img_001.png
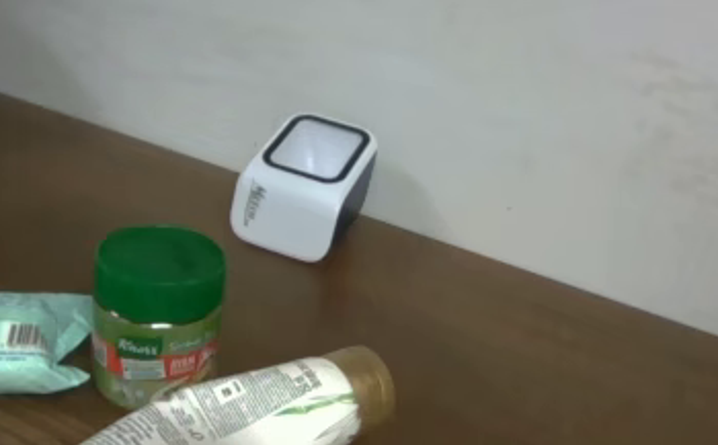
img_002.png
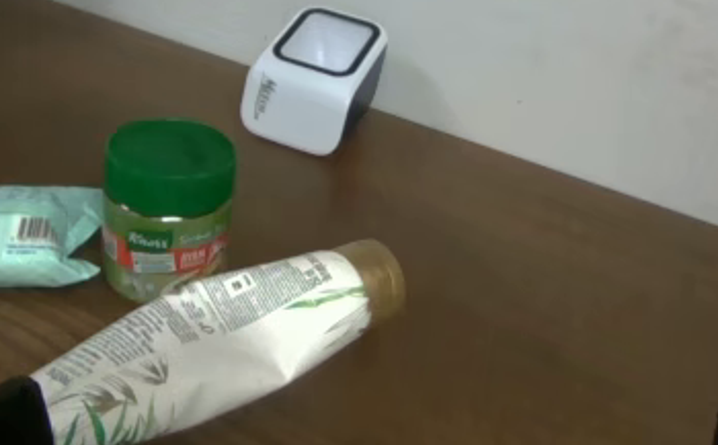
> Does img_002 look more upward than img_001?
No
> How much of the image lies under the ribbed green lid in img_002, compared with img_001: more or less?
More
